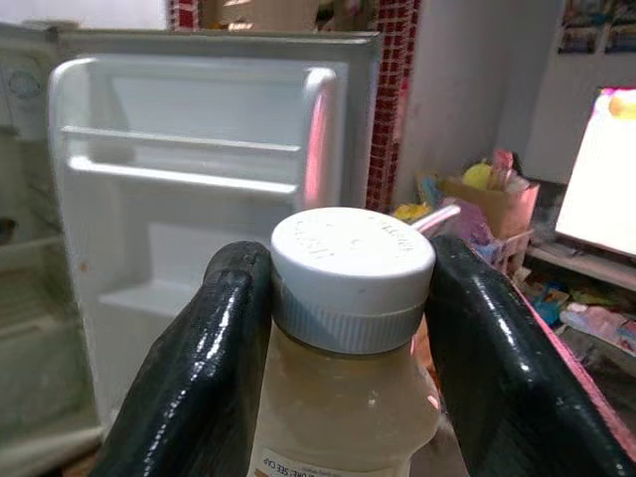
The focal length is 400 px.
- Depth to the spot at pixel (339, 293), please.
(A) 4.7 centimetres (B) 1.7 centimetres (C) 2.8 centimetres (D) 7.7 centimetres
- (D) 7.7 centimetres
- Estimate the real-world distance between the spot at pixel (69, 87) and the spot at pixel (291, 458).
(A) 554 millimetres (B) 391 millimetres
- (A) 554 millimetres
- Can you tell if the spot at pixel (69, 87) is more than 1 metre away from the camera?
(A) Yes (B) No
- (B) No
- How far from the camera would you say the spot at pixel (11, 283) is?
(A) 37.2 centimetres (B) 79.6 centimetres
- (B) 79.6 centimetres
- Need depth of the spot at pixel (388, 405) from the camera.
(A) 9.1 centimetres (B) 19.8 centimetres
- (A) 9.1 centimetres
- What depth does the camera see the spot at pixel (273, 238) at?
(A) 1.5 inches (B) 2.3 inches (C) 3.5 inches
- (C) 3.5 inches
